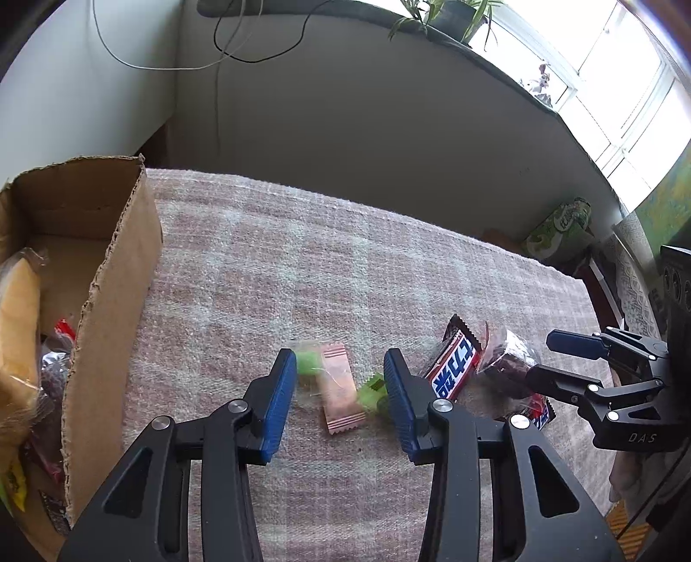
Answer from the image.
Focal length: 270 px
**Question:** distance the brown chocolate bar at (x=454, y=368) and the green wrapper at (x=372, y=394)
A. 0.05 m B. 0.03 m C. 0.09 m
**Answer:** A

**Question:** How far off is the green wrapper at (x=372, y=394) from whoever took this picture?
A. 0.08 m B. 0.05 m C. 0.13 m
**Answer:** C

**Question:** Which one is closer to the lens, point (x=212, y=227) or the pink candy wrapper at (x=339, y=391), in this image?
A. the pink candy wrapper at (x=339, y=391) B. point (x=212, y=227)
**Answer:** A

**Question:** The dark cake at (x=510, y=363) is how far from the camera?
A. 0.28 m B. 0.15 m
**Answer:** B

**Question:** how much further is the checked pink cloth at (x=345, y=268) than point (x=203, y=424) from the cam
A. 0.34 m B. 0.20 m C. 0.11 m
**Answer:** C

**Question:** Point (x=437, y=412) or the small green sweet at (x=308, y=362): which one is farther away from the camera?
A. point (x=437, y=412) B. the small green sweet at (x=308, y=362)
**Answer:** B

